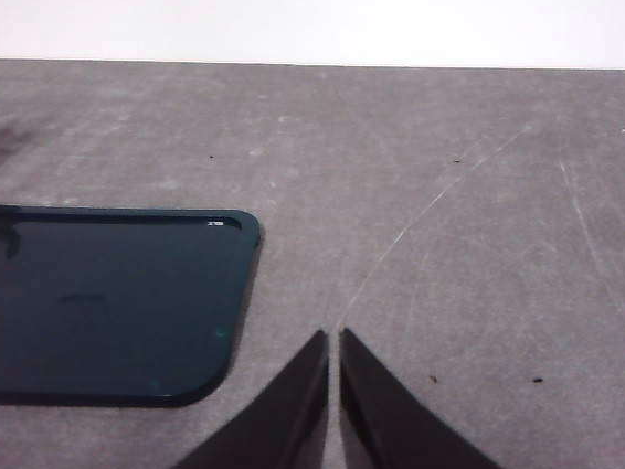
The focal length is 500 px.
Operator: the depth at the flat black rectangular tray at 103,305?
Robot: 298 millimeters
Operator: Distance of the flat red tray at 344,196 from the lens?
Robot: The camera can't see the flat red tray from here.
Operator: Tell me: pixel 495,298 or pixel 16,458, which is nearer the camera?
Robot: pixel 16,458
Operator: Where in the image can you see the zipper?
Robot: I don't see the zipper anywhere in the frame.
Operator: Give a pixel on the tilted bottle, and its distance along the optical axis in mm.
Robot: I can't answer that: there isn't a tilted bottle in the photo.
